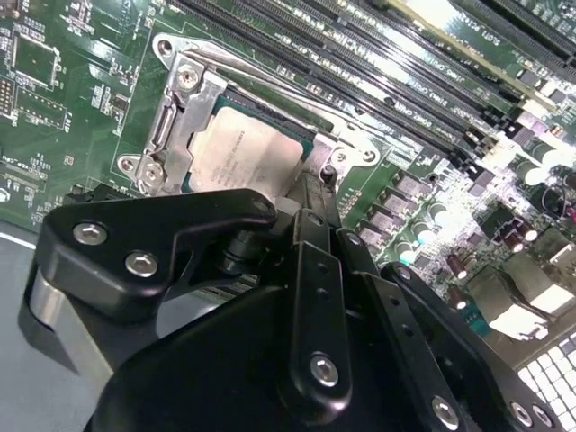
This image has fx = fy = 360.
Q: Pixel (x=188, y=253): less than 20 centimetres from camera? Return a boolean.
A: True
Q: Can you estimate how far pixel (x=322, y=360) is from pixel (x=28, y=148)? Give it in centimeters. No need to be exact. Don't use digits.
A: Seventeen centimetres.
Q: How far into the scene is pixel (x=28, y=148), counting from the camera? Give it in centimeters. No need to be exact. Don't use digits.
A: Sixteen centimetres.
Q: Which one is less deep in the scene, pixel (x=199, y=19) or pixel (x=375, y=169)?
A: Pixel (x=199, y=19).
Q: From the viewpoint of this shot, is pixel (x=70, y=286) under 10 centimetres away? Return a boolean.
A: True
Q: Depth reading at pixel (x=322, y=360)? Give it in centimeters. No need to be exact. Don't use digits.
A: Six centimetres.
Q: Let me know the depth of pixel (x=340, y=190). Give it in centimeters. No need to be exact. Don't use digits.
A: Seventeen centimetres.
